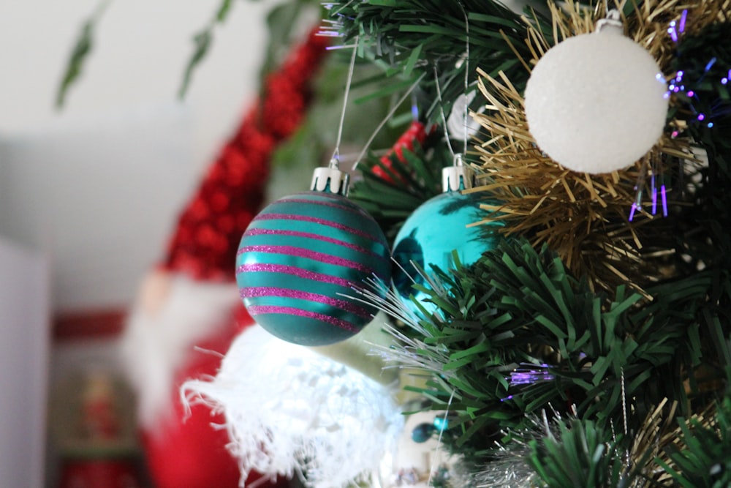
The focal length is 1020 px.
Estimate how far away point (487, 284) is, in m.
0.398
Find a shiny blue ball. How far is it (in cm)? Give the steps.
Position in the image: (439, 241)
Edges: (394, 287), (483, 200)
Size in pixels = sqrt((483 - 394)**2 + (287 - 200)**2) = 124 px
Real size ~ 5.2 cm
Depth = focal length * real size / size in pixels = 1020 * 5.2 / 124 = 42.8 cm
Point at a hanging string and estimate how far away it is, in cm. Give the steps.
Position in the image: (345, 104)
Edges: (335, 162), (357, 36)
Size in pixels = sqrt((357 - 335)**2 + (162 - 36)**2) = 128 px
Real size ~ 5.7 cm
Depth = focal length * real size / size in pixels = 1020 * 5.7 / 128 = 45.4 cm
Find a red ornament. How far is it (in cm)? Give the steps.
Position in the image: (399, 148)
Edges: (378, 175), (422, 124)
Size in pixels = sqrt((422 - 378)**2 + (175 - 124)**2) = 67 px
Real size ~ 3.6 cm
Depth = focal length * real size / size in pixels = 1020 * 3.6 / 67 = 54.8 cm
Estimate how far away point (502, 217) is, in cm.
42.1
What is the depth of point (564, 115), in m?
0.367
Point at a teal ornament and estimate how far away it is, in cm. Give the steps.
Position in the image: (311, 265)
Edges: (284, 339), (338, 171)
Size in pixels = sqrt((338 - 284)**2 + (339 - 171)**2) = 176 px
Real size ~ 7.2 cm
Depth = focal length * real size / size in pixels = 1020 * 7.2 / 176 = 41.7 cm
